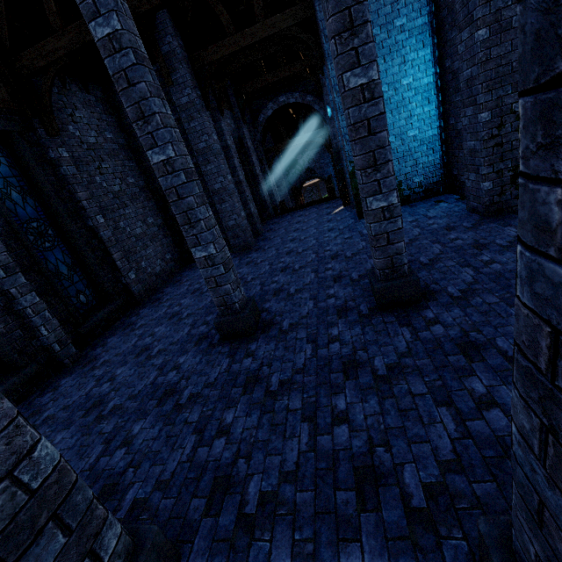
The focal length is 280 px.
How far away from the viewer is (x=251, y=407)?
380 cm

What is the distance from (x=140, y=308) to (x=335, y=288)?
6.47 m

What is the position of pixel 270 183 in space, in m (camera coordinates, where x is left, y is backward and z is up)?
(0.68, -18.98, 6.61)

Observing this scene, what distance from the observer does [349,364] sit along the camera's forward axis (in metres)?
3.96

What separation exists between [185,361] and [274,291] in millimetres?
2670

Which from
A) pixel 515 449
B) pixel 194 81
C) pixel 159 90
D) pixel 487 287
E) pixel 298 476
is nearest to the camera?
pixel 515 449

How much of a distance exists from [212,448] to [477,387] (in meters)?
3.11

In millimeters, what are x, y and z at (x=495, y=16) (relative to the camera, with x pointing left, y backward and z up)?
(-4289, -5613, 5289)

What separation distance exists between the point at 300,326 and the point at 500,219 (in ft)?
18.8

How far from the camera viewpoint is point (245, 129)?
50.9ft

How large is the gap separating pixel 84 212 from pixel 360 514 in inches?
377

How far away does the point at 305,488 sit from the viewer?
2672mm

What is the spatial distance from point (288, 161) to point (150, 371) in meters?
25.6

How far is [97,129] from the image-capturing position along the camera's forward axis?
9445 millimetres

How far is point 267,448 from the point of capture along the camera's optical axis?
3180 mm

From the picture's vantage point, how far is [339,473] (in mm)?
2699

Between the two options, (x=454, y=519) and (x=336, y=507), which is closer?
(x=454, y=519)

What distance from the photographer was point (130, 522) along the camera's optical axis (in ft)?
9.51

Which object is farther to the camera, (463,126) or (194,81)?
(194,81)

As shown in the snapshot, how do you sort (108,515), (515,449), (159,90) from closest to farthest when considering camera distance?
(515,449), (108,515), (159,90)

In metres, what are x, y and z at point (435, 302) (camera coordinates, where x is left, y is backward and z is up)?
(-2.56, -4.64, -0.36)

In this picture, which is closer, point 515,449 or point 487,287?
point 515,449

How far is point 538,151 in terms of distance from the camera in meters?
0.71
